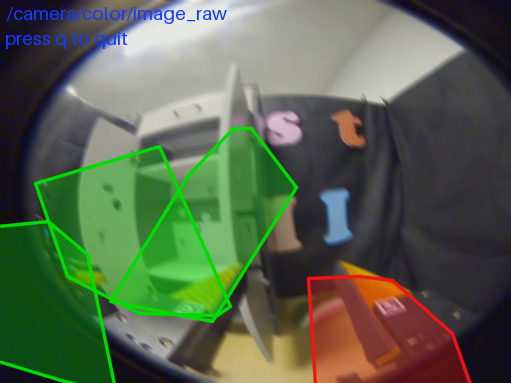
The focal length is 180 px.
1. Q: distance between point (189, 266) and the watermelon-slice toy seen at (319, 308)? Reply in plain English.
The actual distance between point (189, 266) and the watermelon-slice toy seen at (319, 308) is close to 60.6 cm.
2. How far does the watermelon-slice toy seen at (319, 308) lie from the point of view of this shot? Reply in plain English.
The watermelon-slice toy seen at (319, 308) is at a depth of 50.9 cm.
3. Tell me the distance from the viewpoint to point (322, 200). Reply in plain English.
The depth of point (322, 200) is 79.9 cm.
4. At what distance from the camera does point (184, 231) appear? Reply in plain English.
The picture puts point (184, 231) at a depth of 82.5 cm.
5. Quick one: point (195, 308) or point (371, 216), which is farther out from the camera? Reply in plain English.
Of the two, point (371, 216) and point (195, 308), the farther is point (371, 216).
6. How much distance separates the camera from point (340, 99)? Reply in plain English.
In this image, the depth of point (340, 99) is roughly 86.3 cm.
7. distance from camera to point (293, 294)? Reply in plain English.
The distance from the camera to point (293, 294) comes out to 78.0 cm.
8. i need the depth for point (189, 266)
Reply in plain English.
The range from the camera to point (189, 266) is 68.4 cm.
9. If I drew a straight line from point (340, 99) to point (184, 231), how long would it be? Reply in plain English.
Measured point to point, point (340, 99) and point (184, 231) are 130.2 cm apart.
